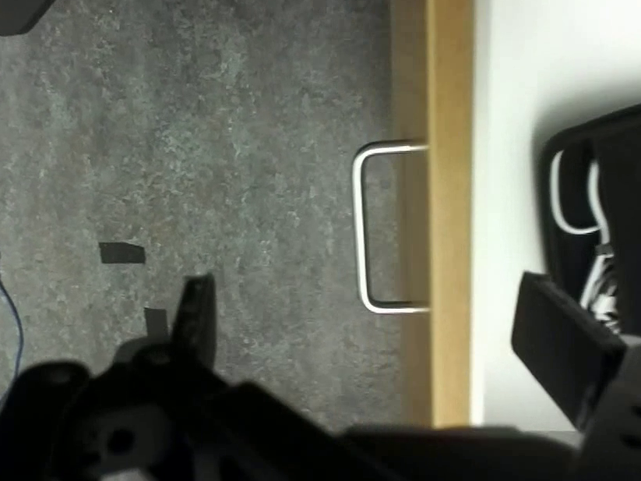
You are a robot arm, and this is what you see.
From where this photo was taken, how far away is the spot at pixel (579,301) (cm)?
Looks like 37.4 cm.
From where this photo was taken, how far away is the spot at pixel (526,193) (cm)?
Looks like 37.0 cm.
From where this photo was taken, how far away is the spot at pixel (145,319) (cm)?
Looks like 124.2 cm.
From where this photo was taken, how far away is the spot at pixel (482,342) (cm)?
Looks like 29.8 cm.
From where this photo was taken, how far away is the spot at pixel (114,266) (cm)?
Looks like 119.7 cm.
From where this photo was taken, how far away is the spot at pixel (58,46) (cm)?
Looks like 102.9 cm.
